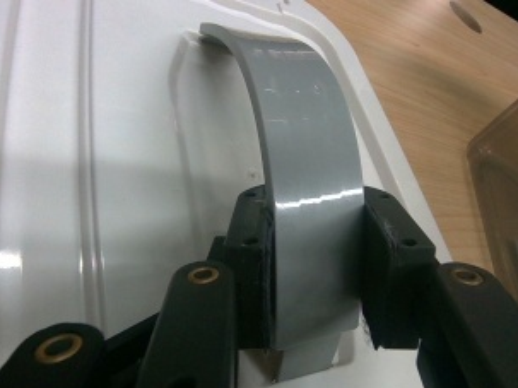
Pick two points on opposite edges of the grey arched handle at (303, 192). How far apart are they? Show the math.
Actual size ≈ 7.7 cm
Endpoints: (267, 37), (336, 333)
Apparent size = √((336 - 267)² + (333 - 37)²) = 304 px
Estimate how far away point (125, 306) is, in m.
0.08
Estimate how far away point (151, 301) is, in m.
0.09
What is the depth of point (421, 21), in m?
0.33
